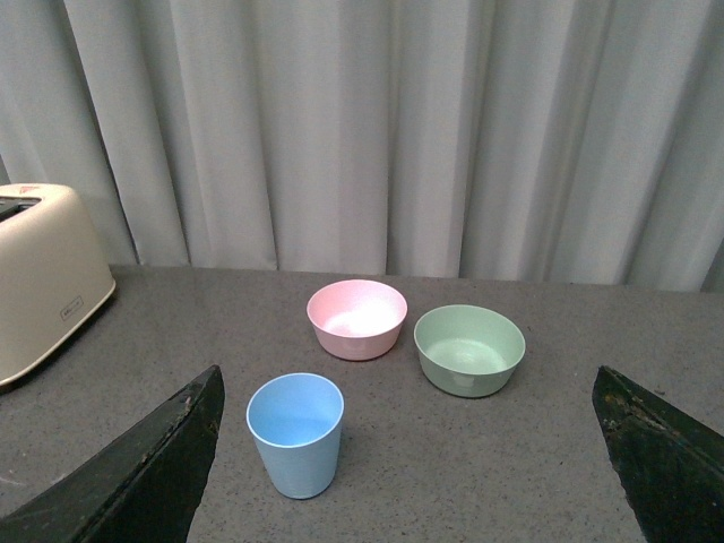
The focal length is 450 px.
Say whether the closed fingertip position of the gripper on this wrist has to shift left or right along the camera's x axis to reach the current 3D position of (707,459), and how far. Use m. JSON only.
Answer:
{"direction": "right", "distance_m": 0.047}

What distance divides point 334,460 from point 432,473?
91mm

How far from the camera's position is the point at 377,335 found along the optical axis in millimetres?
496

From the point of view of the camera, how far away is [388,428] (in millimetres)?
439

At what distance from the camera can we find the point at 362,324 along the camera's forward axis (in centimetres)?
58.3

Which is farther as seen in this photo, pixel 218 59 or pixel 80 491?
pixel 218 59

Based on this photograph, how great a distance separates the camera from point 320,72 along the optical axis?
0.548 m

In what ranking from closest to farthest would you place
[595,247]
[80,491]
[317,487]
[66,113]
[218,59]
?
[80,491], [317,487], [218,59], [66,113], [595,247]

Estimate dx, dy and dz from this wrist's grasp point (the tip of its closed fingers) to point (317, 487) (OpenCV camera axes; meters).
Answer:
(-0.045, 0.151, 0.270)

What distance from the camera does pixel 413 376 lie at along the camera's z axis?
50.3 cm

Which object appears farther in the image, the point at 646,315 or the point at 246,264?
the point at 246,264

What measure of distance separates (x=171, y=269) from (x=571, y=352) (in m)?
0.590

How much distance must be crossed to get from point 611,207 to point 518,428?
378mm

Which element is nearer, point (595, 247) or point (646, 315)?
point (646, 315)

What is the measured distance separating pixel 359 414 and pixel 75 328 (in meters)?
0.375

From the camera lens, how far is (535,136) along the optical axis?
0.588m

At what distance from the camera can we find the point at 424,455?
0.412m

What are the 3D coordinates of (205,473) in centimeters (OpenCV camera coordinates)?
(-3.2, 4.0, 9.0)

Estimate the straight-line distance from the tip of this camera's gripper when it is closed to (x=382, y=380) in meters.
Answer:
0.407

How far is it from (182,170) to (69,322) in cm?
25.2

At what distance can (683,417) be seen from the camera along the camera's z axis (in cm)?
8.0

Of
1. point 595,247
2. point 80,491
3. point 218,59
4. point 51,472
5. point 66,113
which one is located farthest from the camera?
point 595,247

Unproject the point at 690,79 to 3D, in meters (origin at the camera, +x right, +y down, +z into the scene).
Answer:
(0.395, -0.238, 0.537)

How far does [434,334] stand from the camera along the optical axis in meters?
0.534

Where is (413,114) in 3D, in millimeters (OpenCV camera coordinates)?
(67, -214, 594)

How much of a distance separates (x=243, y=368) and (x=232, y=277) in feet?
0.703

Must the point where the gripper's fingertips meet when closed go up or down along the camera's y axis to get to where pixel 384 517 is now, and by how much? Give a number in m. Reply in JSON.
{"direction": "down", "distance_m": 0.172}
